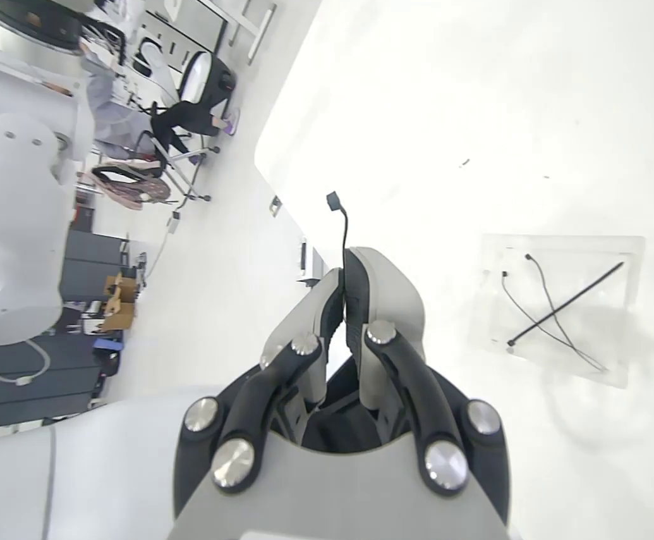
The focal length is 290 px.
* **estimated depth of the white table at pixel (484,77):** 0.28 metres
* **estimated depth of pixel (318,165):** 0.46 metres
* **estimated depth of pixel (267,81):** 2.11 metres
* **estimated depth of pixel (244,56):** 2.45 metres
